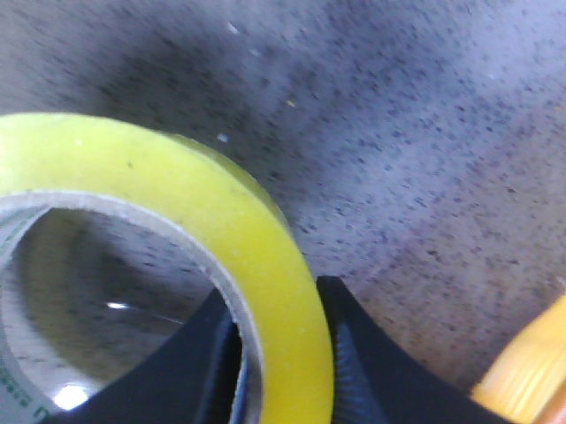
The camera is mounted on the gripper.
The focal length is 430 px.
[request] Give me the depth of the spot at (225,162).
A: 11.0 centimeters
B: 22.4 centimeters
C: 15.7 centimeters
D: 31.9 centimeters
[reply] C
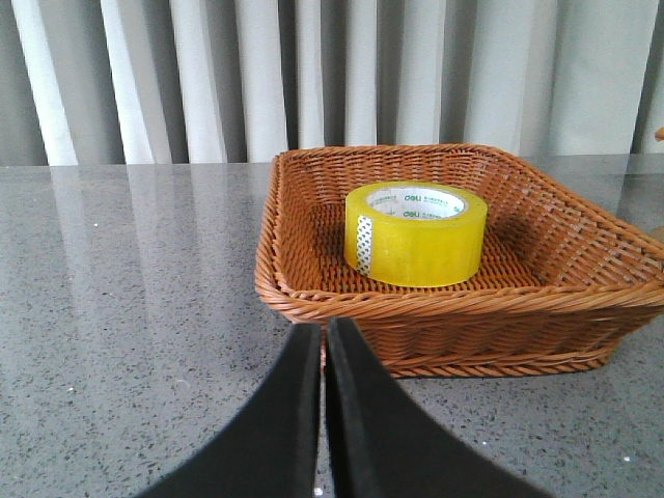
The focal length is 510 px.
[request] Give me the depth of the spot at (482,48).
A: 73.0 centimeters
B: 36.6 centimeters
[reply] A
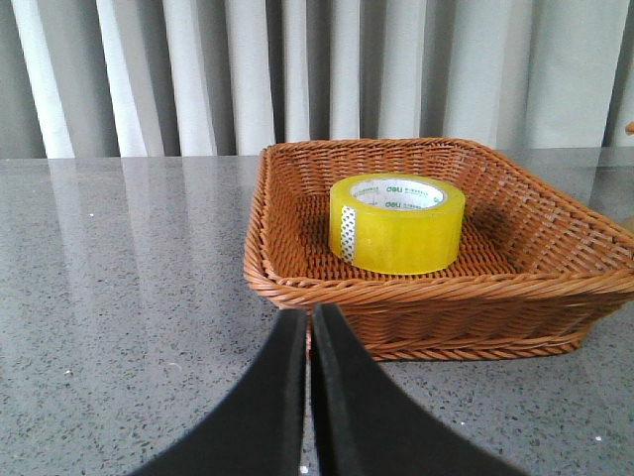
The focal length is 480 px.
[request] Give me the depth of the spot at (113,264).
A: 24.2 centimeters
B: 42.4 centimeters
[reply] B
